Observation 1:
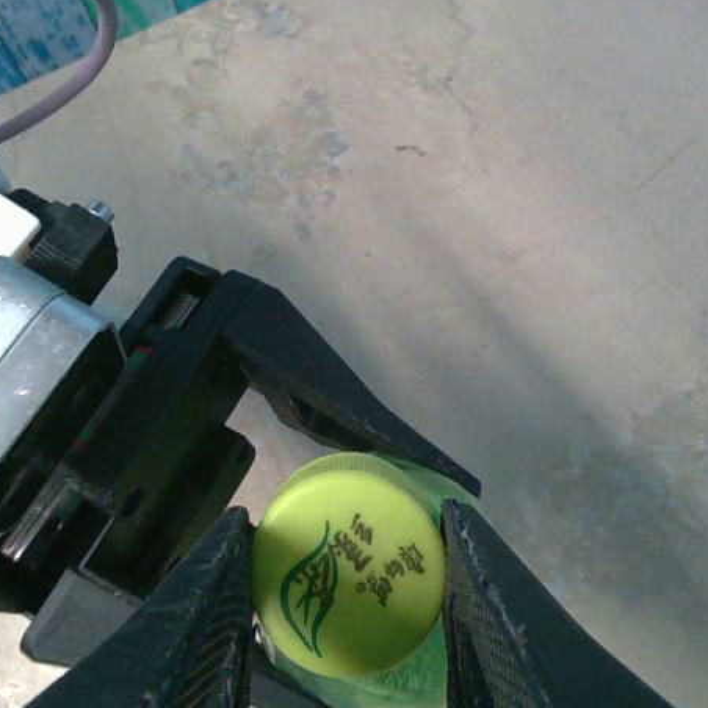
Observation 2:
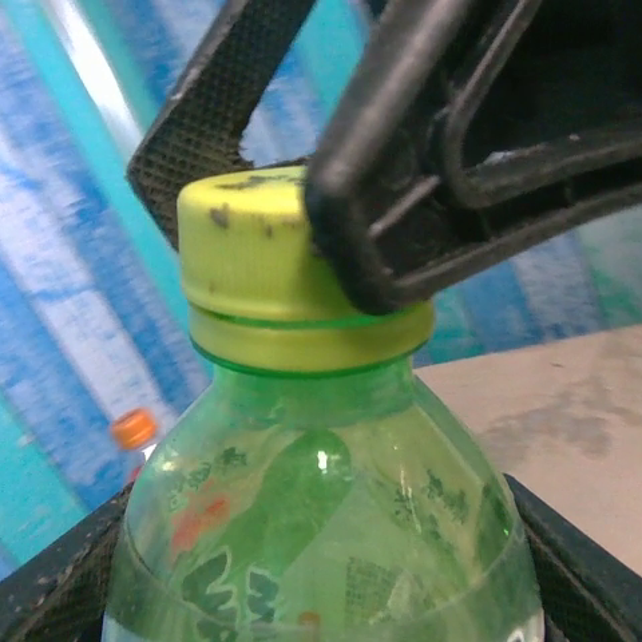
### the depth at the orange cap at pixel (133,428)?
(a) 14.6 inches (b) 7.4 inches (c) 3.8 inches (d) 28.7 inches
(a)

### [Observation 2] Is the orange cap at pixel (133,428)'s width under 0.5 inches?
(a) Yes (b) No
(b)

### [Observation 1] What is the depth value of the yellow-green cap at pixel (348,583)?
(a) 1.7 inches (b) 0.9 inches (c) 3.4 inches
(c)

